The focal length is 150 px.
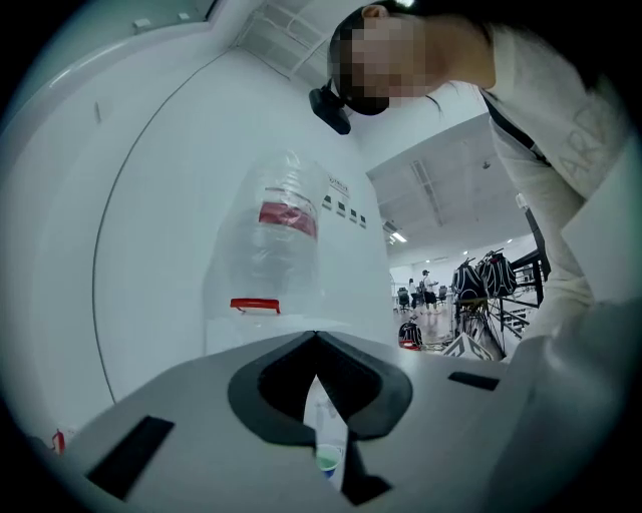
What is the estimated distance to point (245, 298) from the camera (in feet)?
1.019

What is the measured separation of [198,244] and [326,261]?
1.895ft

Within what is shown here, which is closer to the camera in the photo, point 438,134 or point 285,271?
point 285,271

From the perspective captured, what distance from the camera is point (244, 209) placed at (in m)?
0.356

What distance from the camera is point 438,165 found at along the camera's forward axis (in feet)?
7.857

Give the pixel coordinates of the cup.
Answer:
[328, 460]

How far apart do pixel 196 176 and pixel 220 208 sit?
15.5 cm

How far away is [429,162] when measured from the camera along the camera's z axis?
238.4cm

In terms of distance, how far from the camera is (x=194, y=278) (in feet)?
1.201

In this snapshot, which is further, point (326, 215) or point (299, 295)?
point (326, 215)

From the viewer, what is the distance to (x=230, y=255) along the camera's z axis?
33.8 cm

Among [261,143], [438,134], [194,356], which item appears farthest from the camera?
[438,134]

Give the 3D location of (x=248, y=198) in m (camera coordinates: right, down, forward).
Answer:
(-0.186, -0.151, 0.362)

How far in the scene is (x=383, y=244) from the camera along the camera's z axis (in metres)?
1.461

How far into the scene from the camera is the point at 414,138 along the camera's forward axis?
126.9 centimetres

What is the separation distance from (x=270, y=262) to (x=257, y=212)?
0.418 ft

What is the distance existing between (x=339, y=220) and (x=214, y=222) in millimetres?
719

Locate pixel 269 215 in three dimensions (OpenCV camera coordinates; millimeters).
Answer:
(-121, -98, 350)
